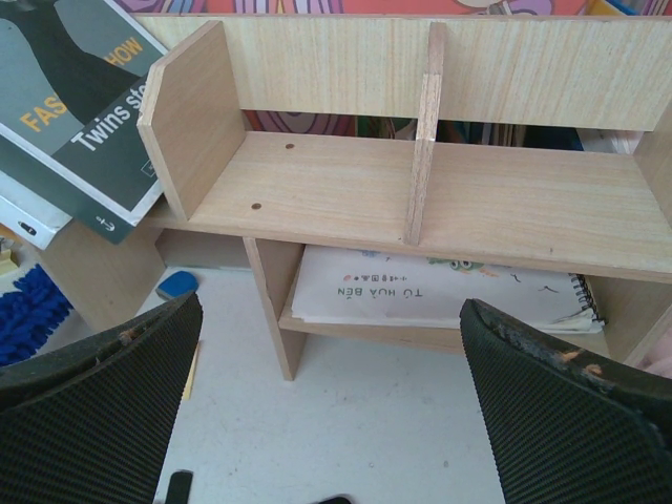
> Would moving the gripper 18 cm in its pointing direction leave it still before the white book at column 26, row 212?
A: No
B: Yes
A
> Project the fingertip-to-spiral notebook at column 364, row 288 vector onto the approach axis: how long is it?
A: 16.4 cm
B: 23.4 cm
A
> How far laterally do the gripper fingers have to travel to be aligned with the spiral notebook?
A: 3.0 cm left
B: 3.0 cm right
B
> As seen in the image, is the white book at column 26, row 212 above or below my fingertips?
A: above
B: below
A
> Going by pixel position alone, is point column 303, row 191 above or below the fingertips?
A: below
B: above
B
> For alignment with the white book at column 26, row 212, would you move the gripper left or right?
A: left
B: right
A
